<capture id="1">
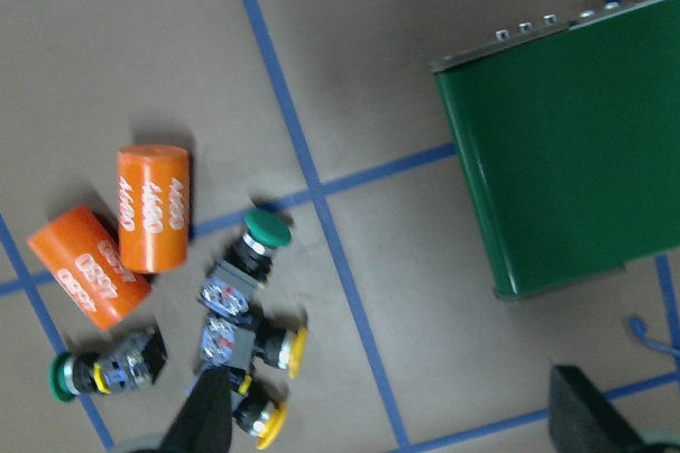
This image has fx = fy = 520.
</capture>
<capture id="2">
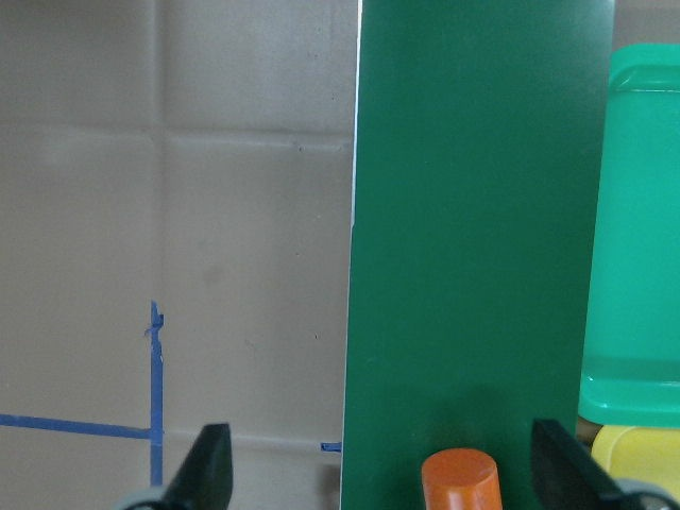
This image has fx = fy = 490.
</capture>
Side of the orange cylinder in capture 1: left.
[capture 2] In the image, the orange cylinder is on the right.
